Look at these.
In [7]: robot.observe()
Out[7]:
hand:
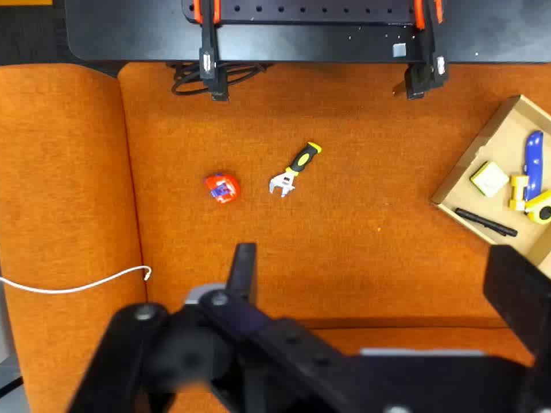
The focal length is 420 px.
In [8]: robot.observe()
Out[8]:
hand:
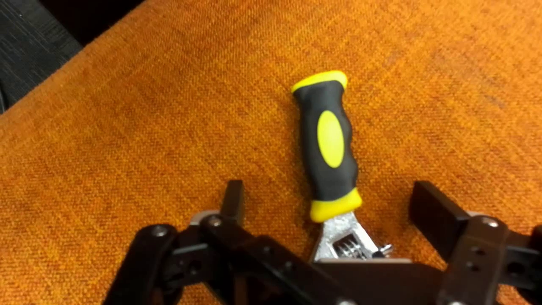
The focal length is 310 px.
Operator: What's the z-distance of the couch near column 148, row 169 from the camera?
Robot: 16.3 centimetres
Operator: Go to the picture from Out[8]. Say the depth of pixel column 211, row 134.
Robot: 16.8 centimetres
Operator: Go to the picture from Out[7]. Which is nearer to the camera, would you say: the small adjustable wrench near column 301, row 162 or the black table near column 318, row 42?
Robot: the black table
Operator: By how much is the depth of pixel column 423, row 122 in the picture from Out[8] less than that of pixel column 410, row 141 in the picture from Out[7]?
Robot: 64.8 centimetres
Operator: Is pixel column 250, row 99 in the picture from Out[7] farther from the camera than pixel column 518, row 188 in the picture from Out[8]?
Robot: yes
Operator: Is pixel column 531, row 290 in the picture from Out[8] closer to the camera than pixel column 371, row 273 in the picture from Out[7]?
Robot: yes
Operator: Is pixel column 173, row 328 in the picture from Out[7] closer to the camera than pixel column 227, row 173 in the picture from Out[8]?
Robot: yes
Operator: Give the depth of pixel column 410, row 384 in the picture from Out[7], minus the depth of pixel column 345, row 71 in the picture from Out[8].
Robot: -9.4 centimetres
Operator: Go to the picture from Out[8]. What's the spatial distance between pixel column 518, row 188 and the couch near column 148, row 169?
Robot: 19.5 centimetres
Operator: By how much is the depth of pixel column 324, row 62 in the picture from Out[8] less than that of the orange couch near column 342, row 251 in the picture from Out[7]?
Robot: 68.0 centimetres
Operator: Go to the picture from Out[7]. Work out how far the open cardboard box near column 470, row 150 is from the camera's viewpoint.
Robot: 80.6 centimetres
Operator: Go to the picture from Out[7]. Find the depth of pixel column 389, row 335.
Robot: 86.2 centimetres
